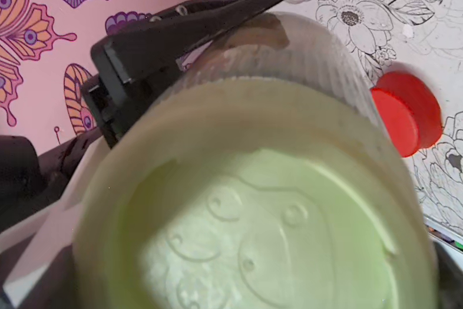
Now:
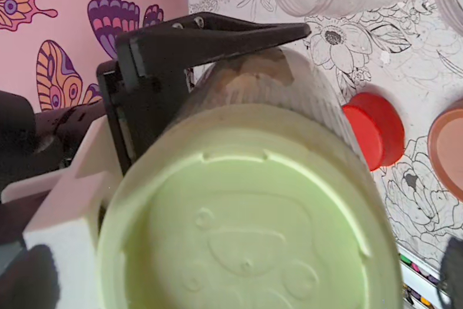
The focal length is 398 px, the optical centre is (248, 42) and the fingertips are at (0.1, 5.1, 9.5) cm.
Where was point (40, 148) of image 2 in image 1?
[47, 187]
